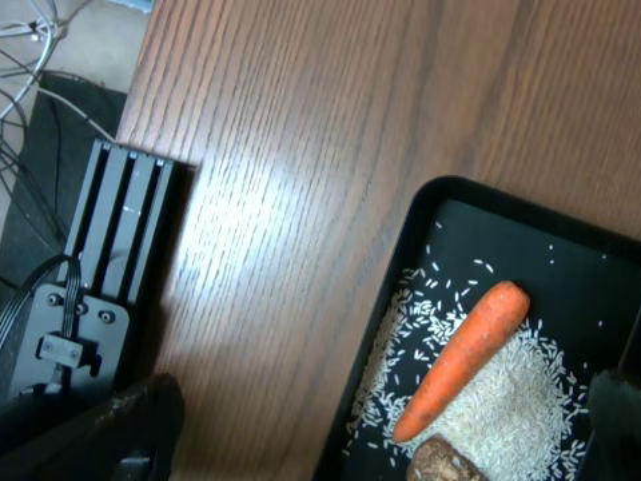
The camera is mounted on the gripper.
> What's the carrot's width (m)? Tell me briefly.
From the image, the width of the carrot is estimated at 0.025 m.
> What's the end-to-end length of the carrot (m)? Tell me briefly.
In the real world, the longest dimension of the carrot is about 0.133 m.
